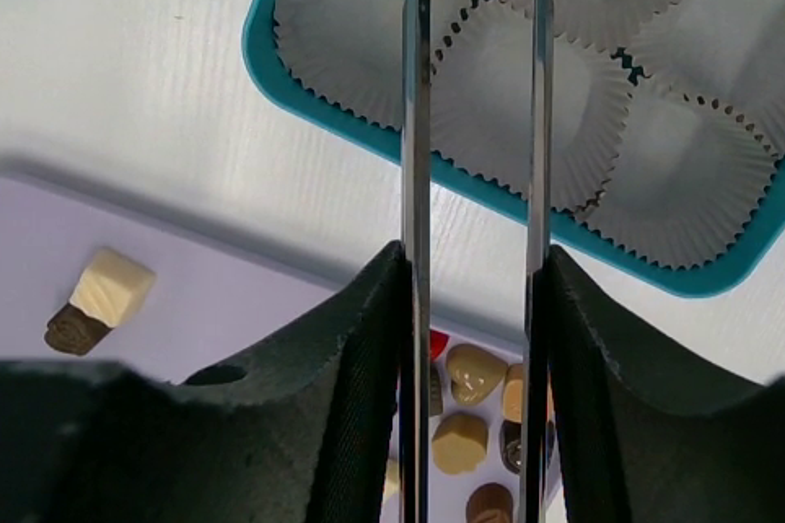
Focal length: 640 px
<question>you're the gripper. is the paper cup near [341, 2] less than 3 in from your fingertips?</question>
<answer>no</answer>
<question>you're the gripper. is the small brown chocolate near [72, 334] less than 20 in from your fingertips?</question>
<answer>yes</answer>
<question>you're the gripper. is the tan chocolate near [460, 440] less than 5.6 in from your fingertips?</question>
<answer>no</answer>
